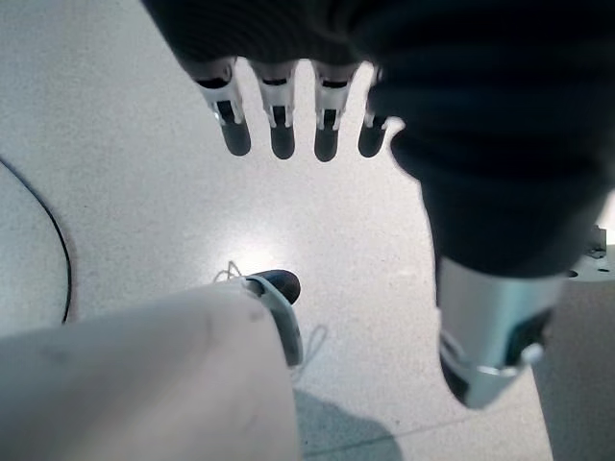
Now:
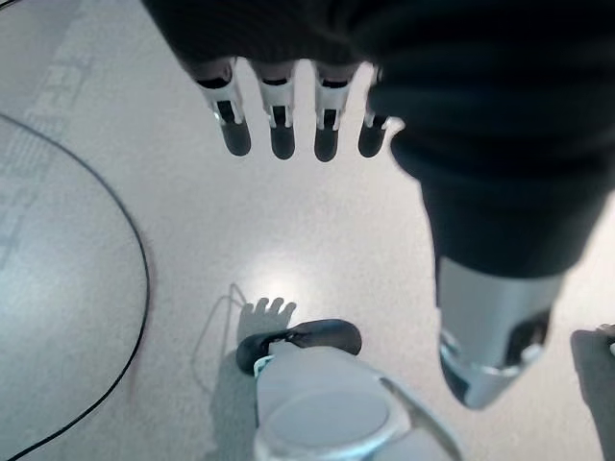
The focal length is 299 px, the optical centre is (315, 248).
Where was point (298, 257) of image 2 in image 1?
[226, 215]
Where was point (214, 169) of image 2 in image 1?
[123, 131]
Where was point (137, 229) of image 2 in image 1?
[46, 204]
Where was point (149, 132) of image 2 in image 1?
[44, 98]
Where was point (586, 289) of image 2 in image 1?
hidden
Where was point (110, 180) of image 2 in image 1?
[7, 155]
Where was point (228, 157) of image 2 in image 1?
[137, 117]
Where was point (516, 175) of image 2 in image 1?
on the gripper
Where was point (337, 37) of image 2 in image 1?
on the gripper
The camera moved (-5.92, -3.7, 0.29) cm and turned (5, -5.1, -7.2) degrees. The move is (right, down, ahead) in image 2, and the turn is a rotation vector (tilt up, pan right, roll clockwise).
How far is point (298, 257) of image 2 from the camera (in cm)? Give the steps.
In image 1: (226, 215)
Lens distortion: small
Corrected for the turn = (226, 215) rotated by (-5, 5.1, 7.2) degrees = (258, 233)
Disparity in x = 258 − 298 = -40 px
Pixels from centre = 258 − 315 = -57 px
Depth = (focal length × move right − pixels from centre × move ahead) / disparity = (299 × (-5.92) − (-57) × 0.29) / (-40) = (-1770.08 − (-16.53)) / (-40) = -1753.55 / (-40) = 43.8 cm
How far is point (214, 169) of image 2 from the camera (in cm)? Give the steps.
In image 1: (123, 131)
Lens distortion: small
Corrected for the turn = (123, 131) rotated by (-5, 5.1, 7.2) degrees = (177, 145)
Disparity in x = 177 − 214 = -37 px
Pixels from centre = 177 − 315 = -138 px
Depth = (focal length × move right − pixels from centre × move ahead) / disparity = (299 × (-5.92) − (-138) × 0.29) / (-37) = (-1770.08 − (-40.02)) / (-37) = -1730.06 / (-37) = 46.8 cm
